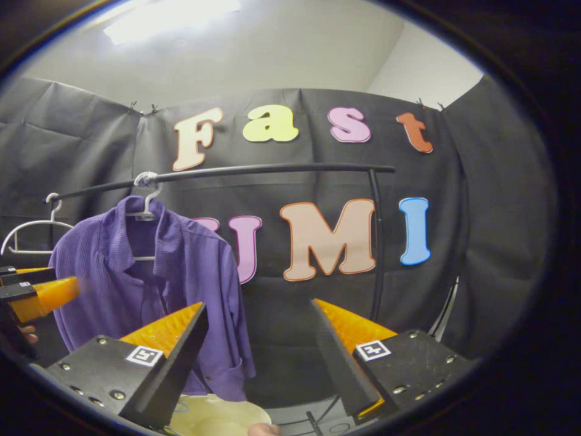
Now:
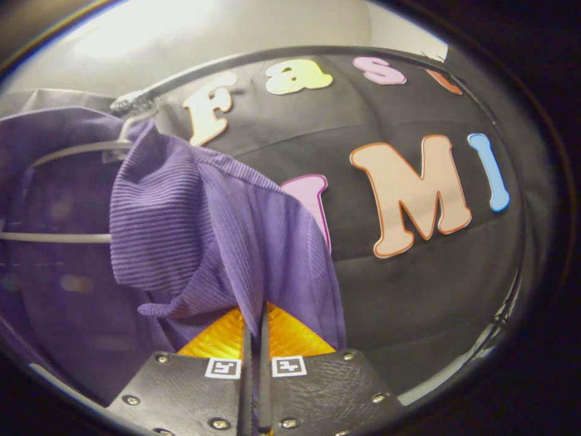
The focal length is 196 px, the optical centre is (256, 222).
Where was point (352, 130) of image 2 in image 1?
[292, 187]
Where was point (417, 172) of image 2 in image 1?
[331, 228]
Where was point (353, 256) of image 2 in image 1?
[270, 275]
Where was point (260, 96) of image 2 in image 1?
[236, 138]
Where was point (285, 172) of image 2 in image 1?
[235, 210]
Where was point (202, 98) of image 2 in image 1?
[191, 126]
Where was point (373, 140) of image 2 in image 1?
[304, 199]
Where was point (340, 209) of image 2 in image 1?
[267, 242]
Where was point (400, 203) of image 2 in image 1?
[309, 247]
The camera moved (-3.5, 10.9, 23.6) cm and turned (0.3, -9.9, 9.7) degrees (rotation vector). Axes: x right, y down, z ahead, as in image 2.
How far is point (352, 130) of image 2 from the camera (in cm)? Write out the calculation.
Match in image 1: (292, 187)
Lens distortion: too large to triangulate
Estimated depth ≈ 43.0 cm
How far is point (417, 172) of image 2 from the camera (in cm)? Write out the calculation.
Match in image 1: (331, 228)
Lens distortion: too large to triangulate
Estimated depth ≈ 35.0 cm
